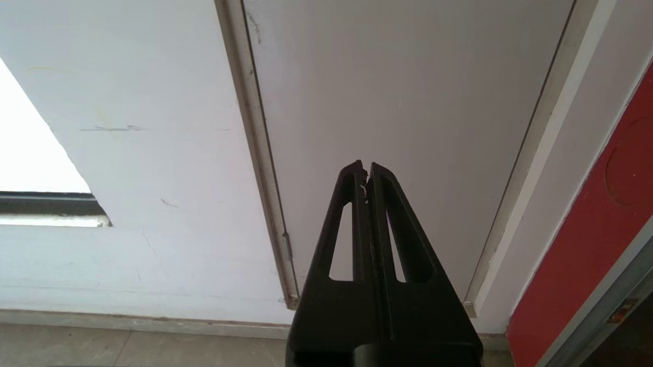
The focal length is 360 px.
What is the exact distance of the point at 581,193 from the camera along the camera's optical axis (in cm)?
68.8

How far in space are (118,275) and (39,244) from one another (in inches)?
8.58

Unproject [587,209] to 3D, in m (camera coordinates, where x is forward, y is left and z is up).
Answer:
(0.667, -0.497, -0.049)

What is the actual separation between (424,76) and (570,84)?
238 mm

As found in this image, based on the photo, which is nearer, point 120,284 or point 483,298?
point 483,298

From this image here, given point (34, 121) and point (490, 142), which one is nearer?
point (490, 142)

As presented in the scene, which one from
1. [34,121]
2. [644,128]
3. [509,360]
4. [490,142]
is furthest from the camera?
[509,360]

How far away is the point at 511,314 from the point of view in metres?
0.995

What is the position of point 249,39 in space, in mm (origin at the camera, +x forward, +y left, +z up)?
(606, 129, 242)

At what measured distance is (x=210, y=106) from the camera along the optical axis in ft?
2.166

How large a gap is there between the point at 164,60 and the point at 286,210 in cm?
41.1

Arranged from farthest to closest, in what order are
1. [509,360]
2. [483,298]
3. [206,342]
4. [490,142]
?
1. [206,342]
2. [509,360]
3. [483,298]
4. [490,142]

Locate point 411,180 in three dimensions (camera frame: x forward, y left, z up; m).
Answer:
(0.767, -0.183, 0.006)

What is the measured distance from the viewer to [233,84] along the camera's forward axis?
629mm

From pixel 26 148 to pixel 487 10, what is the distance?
102.9 centimetres

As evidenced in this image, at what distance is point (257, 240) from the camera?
899 mm

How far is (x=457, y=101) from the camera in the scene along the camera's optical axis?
2.095 feet

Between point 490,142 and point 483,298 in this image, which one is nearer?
point 490,142

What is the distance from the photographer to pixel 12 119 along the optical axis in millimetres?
811

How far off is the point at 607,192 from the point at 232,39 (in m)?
0.697

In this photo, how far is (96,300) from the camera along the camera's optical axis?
1.180 metres

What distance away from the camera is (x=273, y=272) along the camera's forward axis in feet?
3.226

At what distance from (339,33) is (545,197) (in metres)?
0.524
